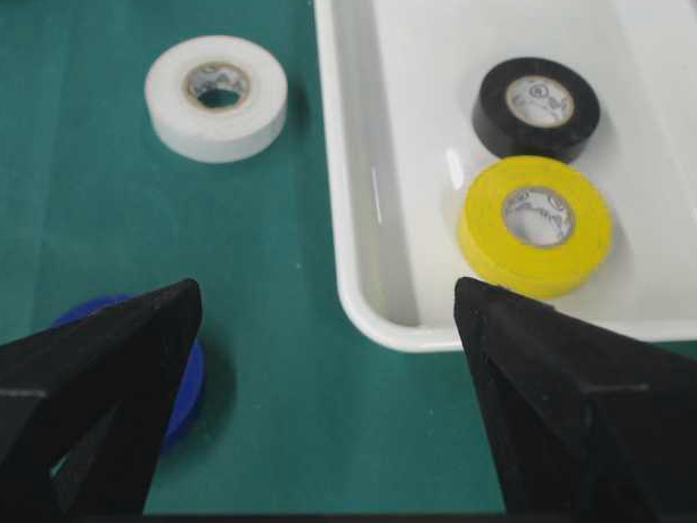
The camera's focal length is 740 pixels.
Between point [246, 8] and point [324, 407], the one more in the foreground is point [324, 407].
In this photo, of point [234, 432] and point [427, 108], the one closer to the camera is point [234, 432].
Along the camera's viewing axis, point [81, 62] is 0.43 meters out.
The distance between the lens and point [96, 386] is 0.10 meters.
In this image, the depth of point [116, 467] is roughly 0.12 meters.
